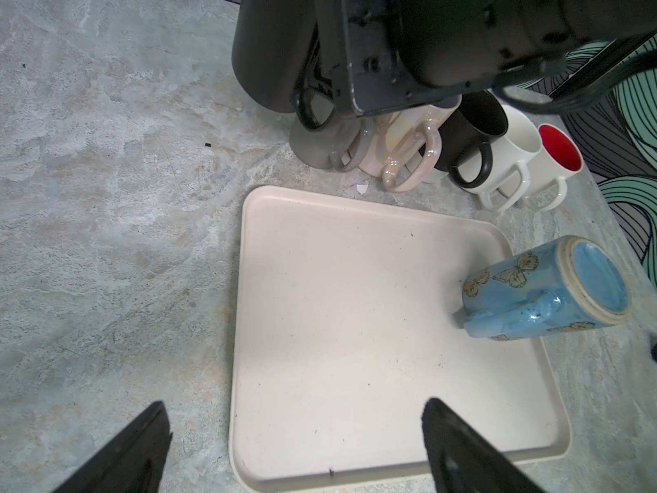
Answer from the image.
If the wrist camera were aimed at the grey mug at (310, 145), which way should it pan to aim at the blue butterfly mug at (537, 289), left or right? right
From the camera's view, which side of the blue butterfly mug at (537, 289), right or left, is farther from the gripper? right
